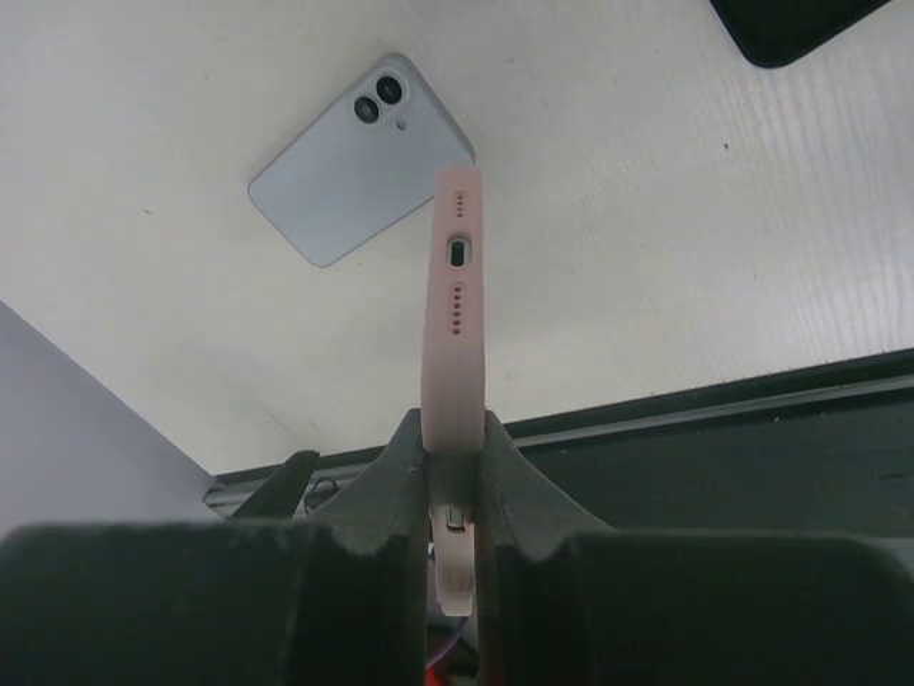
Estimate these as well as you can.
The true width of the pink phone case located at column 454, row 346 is 0.011 metres.
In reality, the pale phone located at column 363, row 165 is 0.069 metres wide.
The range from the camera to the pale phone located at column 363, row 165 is 0.311 metres.
